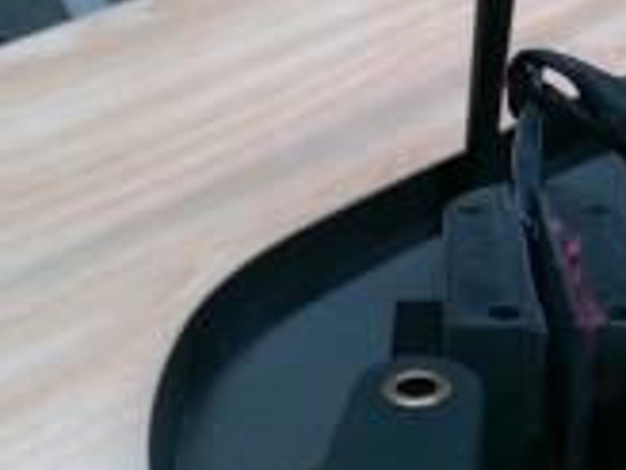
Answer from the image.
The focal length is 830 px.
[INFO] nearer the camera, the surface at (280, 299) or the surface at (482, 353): surface at (482, 353)
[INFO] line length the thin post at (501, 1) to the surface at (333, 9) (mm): 195
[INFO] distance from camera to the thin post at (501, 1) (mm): 236
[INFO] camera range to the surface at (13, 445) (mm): 291
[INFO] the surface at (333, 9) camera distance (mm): 421
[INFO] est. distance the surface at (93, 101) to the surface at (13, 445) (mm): 164
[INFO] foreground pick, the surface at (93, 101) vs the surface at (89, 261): surface at (89, 261)
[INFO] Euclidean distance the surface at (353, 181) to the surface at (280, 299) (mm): 69
